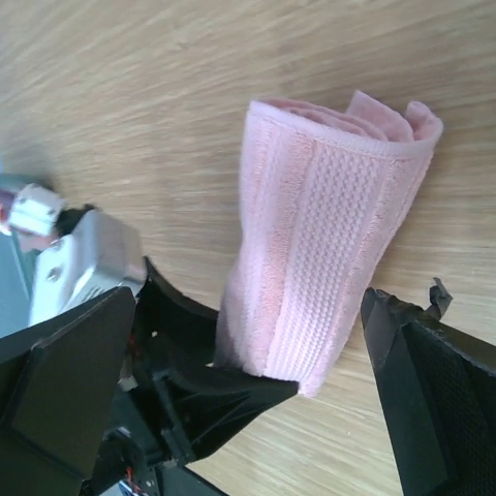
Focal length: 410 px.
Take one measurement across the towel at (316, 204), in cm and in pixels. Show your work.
True span ≈ 17.6 cm
Edge pixels: (259, 375), (353, 95)
Span in pixels = √((353 - 259)² + (375 - 95)²) = 295 px
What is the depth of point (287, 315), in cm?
22.1
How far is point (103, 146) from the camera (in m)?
0.441
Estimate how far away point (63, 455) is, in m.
0.097
